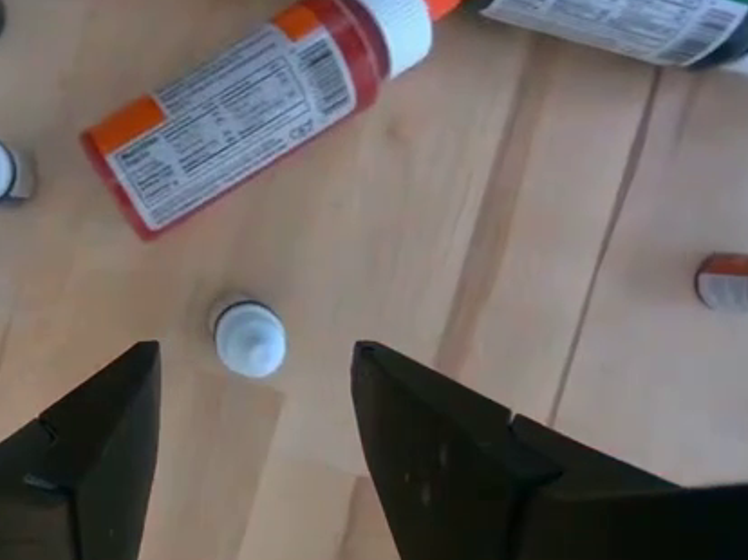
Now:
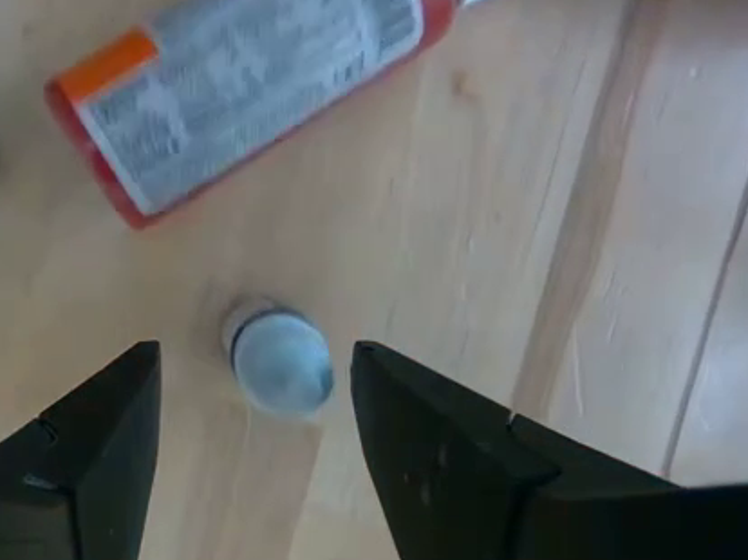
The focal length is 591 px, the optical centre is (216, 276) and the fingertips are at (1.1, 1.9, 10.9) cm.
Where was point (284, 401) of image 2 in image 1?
[254, 368]
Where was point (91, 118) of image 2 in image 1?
[115, 163]
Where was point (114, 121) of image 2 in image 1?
[132, 166]
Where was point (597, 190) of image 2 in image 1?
[498, 212]
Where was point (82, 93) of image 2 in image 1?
[110, 147]
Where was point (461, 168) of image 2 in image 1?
[394, 195]
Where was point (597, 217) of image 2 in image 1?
[498, 232]
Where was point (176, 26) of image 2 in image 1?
[177, 98]
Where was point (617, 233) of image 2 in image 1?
[513, 245]
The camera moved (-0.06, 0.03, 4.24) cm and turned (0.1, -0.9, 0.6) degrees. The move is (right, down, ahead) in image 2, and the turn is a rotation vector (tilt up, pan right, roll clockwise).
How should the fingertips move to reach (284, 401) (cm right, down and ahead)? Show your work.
In image 1: (254, 368)
Lens distortion: small
With the camera's turn undone = (254, 368) rotated by (-0.1, 0.9, -0.6) degrees = (264, 369)
Parallax in y = 369 − 401 = -32 px
Pixels from centre = 369 − 276 = 93 px
Depth = (focal length × move down − pixels from centre × move ahead) / parallax = (591 × 0.03 − 93 × 4.24) / (-32) = (17.73 − 394.32) / (-32) = -376.59 / (-32) = 11.8 cm
Right of the camera = (x − centre x) × depth / focal length = (284 − 216) × 11.8 / 591 = 1.4 cm
Down from the camera = (y − centre y) × depth / focal length = (401 − 276) × 11.8 / 591 = 2.5 cm
From the fingertips = (right, down, depth) − fingertips = (1.4, 2.5, 11.8) − (1.1, 1.9, 10.9) = (0.3, 0.6, 0.9) cm
Between the fingers? maybe
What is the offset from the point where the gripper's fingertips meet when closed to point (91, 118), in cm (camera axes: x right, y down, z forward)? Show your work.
In image 1: (115, 163)
Lens distortion: small
With the camera's turn undone = (115, 163) rotated by (-0.1, 0.9, -0.6) degrees = (123, 165)
Parallax in y = 165 − 118 = 47 px
Pixels from centre = 165 − 276 = -111 px
Depth = (focal length × move down − pixels from centre × move ahead) / parallax = (591 × 0.03 − (-111) × 4.24) / 47 = (17.73 − (-470.64)) / 47 = 488.37 / 47 = 10.4 cm
Right of the camera = (x − centre x) × depth / focal length = (91 − 216) × 10.4 / 591 = -2.2 cm
Down from the camera = (y − centre y) × depth / focal length = (118 − 276) × 10.4 / 591 = -2.8 cm
From the fingertips = (right, down, depth) − fingertips = (-2.2, -2.8, 10.4) − (1.1, 1.9, 10.9) = (-3.3, -4.7, -0.5) cm
Between the fingers? no
